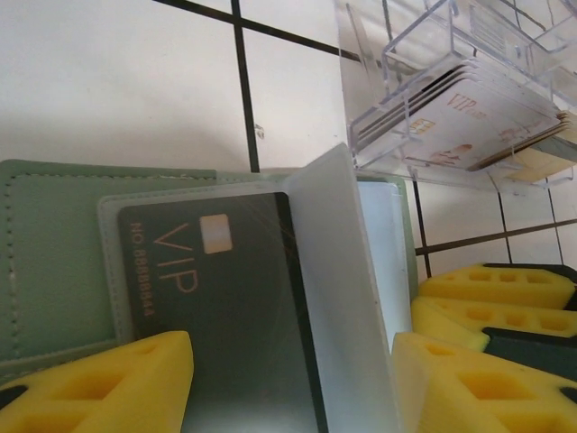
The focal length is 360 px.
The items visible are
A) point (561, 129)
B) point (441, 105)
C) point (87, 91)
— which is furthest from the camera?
point (561, 129)

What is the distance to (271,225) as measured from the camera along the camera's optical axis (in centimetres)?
11.6

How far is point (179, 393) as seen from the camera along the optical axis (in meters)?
0.087

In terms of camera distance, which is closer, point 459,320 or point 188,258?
point 188,258

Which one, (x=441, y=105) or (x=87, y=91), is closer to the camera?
(x=87, y=91)

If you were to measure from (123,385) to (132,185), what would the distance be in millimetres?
55

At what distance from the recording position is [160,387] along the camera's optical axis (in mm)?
75

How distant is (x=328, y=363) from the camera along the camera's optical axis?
115 millimetres

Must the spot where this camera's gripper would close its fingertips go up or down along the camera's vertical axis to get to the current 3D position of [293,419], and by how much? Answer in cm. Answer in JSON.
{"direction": "down", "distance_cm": 2.9}

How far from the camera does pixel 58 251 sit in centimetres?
8.9

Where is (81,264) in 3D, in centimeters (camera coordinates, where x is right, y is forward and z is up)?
(-5.3, 9.1, -1.2)

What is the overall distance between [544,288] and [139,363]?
16.1cm

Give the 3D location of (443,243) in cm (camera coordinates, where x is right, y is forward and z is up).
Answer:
(8.8, 19.9, -1.4)

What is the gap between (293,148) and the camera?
0.144 m

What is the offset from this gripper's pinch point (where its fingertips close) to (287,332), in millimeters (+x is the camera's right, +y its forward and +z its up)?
(-1, 21, -2)

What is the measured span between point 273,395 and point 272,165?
8.0cm

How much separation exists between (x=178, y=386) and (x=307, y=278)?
0.051m

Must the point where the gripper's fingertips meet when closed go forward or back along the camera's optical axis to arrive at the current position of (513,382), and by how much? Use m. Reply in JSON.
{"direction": "back", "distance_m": 0.026}

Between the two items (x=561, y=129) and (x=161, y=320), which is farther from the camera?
(x=561, y=129)

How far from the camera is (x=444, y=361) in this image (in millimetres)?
74

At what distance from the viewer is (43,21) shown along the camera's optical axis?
0.321ft

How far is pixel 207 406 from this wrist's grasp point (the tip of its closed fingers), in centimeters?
2.9

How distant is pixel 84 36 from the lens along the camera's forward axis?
10.3 centimetres

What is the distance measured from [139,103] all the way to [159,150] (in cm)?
1.6

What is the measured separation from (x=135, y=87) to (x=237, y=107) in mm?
36

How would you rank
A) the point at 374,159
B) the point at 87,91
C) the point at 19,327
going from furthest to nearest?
the point at 374,159
the point at 87,91
the point at 19,327

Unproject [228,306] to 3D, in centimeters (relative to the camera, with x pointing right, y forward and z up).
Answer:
(-1.7, 10.5, -2.6)
